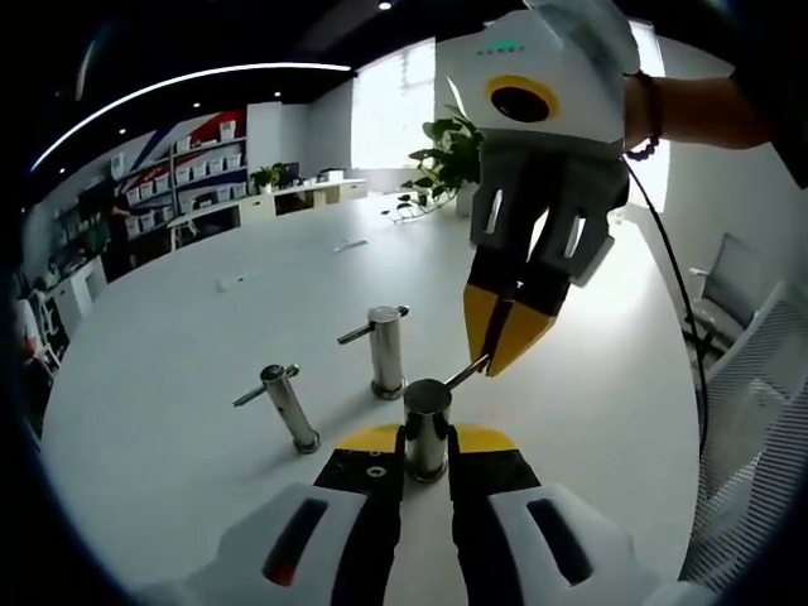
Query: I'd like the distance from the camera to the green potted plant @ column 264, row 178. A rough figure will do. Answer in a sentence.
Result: Its depth is about 263 cm.
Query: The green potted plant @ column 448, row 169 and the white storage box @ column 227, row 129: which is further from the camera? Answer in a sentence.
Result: I think the white storage box.
